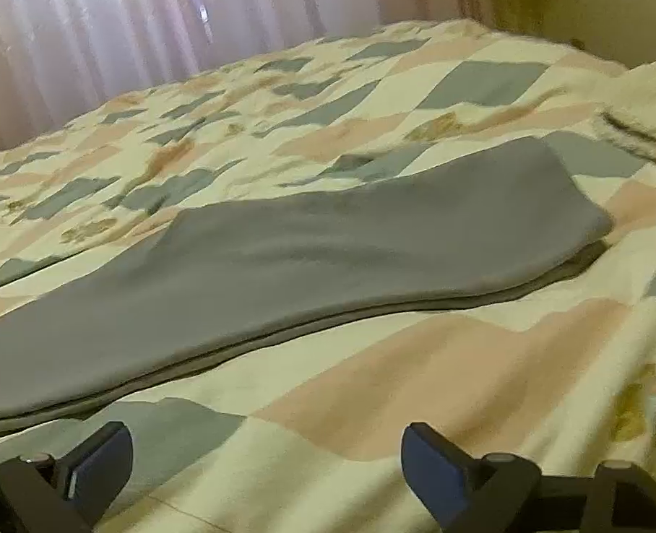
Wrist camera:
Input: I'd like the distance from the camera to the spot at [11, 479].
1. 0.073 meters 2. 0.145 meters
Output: 1
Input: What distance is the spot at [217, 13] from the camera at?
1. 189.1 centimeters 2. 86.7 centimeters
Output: 1
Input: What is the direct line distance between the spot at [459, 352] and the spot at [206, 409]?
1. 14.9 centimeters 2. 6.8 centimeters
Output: 1
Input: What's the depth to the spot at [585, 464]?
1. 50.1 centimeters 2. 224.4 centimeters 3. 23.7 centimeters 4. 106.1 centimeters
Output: 3
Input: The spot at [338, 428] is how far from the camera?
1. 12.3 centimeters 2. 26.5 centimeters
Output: 2
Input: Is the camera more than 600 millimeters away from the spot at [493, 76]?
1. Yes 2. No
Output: 1
